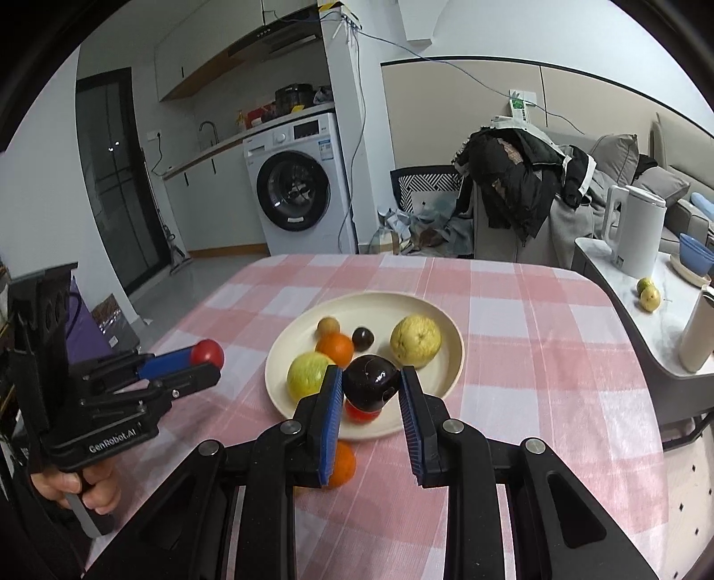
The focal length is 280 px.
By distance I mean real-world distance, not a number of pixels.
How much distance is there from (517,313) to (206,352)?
1.108ft

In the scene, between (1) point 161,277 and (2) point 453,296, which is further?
(1) point 161,277

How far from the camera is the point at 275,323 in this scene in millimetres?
364

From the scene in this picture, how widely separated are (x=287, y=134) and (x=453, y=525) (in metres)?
2.085

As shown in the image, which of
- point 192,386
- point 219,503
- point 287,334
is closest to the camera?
point 219,503

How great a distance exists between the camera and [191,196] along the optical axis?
6.955ft

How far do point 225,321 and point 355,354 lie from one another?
0.232 meters

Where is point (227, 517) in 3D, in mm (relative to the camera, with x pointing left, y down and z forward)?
(40, 59, 52)

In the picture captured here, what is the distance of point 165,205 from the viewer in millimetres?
2125

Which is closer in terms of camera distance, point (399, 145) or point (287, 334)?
point (287, 334)

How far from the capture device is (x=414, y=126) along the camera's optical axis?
77.68 inches

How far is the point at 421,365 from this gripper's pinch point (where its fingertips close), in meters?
0.132

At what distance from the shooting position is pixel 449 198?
204.0 centimetres

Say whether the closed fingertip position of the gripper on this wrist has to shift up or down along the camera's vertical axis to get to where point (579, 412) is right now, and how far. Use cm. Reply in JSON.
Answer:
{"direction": "down", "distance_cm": 6.1}

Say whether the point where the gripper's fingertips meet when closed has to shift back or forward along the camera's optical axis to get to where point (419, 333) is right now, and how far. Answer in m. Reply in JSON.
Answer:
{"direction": "forward", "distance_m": 0.114}

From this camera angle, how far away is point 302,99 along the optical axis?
157.6 cm

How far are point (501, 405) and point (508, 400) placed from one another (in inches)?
0.40

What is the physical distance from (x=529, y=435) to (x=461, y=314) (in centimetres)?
17.5

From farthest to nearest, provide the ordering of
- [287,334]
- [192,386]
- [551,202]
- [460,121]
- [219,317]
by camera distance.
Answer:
[460,121] → [551,202] → [219,317] → [287,334] → [192,386]

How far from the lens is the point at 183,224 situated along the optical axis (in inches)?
92.31

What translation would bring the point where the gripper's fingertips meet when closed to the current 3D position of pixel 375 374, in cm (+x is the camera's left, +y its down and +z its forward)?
(-0.2, -0.7, -1.0)

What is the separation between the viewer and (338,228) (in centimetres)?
194.2

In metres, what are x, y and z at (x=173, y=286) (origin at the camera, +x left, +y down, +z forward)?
(1.796, -0.193, 2.032)

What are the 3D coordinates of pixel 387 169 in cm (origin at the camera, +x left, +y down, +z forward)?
(-14.6, -112.6, 203.0)

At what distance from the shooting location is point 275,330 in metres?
0.349

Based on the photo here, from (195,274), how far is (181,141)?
59.65 inches
